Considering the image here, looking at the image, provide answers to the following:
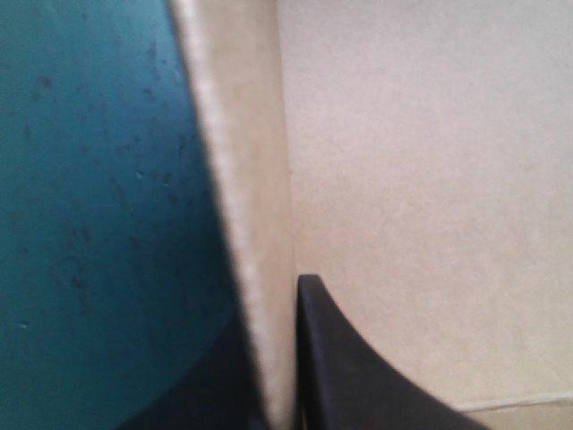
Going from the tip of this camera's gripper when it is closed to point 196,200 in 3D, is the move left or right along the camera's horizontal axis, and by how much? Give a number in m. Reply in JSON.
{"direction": "left", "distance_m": 0.035}

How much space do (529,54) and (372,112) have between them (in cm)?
6.1

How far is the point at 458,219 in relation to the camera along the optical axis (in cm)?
16.9

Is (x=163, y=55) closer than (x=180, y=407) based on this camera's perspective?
No

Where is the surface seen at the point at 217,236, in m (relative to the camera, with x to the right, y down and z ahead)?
(-0.026, 0.017, 0.175)

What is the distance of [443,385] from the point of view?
18.1cm

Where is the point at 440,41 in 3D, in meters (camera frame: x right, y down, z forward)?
(0.056, -0.054, 0.160)

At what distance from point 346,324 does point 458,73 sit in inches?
4.41

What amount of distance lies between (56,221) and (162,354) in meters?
0.066

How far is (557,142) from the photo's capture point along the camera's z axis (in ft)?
0.548

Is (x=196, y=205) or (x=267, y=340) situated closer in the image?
(x=267, y=340)

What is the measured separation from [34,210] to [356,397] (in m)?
0.148

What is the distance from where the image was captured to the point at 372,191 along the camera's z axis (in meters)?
0.166

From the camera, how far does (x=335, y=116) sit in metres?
0.161

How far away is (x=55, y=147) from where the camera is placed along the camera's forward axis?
0.165 metres

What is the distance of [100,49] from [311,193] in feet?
0.304

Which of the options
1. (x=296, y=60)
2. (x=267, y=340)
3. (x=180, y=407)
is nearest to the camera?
(x=180, y=407)

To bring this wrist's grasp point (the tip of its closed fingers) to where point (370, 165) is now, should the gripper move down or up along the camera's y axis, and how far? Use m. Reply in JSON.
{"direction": "up", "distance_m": 0.042}

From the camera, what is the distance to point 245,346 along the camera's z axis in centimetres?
8.2

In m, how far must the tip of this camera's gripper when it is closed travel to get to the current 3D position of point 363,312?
0.062

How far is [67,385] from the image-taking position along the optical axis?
17.8cm

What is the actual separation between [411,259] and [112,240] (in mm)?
115

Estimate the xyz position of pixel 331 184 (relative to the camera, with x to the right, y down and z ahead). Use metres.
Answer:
(0.018, -0.003, 0.166)

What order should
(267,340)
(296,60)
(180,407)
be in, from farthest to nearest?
1. (296,60)
2. (267,340)
3. (180,407)

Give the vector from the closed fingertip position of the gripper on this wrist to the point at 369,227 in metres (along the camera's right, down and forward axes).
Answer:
(0.031, -0.018, 0.049)

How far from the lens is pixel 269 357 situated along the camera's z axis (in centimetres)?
8.3
